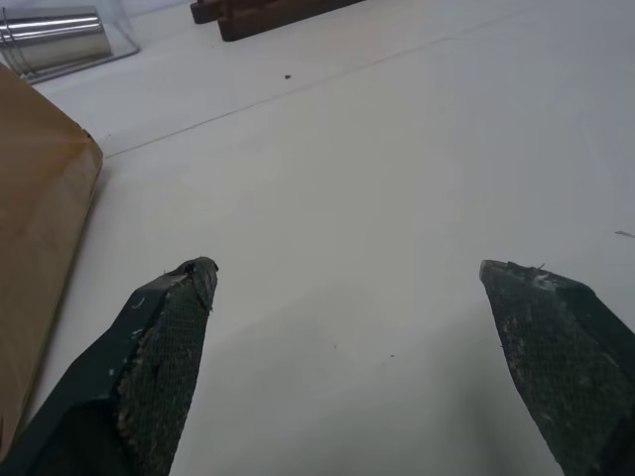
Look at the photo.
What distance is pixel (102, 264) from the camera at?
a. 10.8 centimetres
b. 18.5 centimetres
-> b
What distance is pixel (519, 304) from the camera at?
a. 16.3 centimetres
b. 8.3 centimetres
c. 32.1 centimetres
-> b
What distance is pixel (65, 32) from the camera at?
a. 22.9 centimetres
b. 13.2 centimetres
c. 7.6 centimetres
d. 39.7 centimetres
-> d
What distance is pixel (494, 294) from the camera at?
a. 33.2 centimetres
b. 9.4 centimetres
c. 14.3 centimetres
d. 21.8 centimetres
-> b
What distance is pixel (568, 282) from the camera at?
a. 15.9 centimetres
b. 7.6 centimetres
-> b
